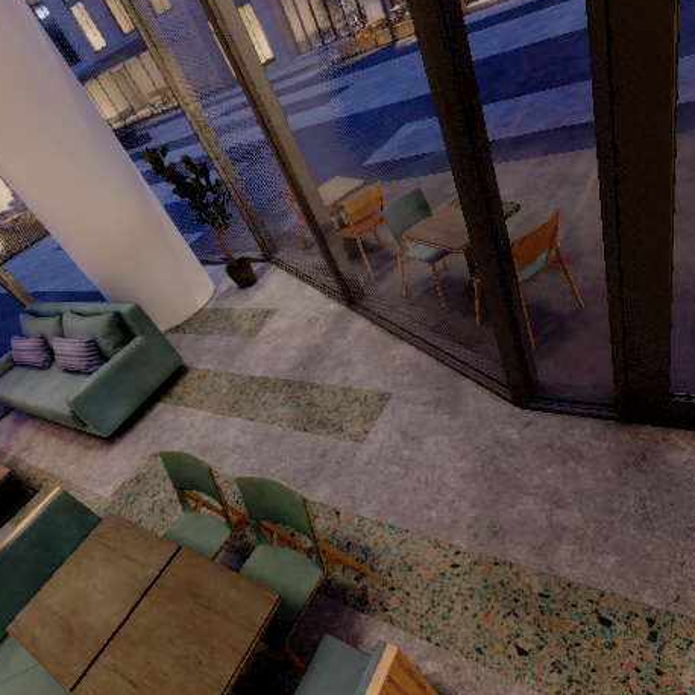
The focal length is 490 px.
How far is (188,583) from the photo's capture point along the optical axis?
2.08 metres

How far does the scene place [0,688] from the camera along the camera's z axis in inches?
97.3

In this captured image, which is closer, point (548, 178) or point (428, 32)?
point (428, 32)

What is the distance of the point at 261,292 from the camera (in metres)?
6.00

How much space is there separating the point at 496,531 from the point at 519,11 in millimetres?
18571

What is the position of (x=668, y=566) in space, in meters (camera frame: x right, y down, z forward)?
(1.44, 0.99, 2.04)

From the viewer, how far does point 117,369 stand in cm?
463

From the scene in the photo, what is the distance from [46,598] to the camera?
2.35 m

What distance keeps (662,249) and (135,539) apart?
276 centimetres

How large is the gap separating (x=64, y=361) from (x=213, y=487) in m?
3.25

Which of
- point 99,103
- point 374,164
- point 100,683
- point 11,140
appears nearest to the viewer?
point 100,683

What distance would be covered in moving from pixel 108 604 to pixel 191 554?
41 cm

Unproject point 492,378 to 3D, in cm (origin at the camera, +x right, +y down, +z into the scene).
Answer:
(101, 22, 330)

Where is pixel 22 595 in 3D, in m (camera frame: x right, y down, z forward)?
(-1.82, 1.40, 2.79)

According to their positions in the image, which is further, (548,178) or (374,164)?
(374,164)

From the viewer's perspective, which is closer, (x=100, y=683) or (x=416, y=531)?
(x=100, y=683)

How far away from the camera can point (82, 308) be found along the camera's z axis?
525cm

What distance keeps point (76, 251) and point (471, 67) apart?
16.4 ft

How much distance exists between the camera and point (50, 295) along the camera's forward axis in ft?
36.7

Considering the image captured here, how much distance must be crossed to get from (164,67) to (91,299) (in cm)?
572

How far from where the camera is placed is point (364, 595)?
2.52m

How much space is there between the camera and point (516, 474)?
271 centimetres

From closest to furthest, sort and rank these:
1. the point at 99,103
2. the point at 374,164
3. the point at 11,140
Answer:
the point at 11,140 < the point at 374,164 < the point at 99,103
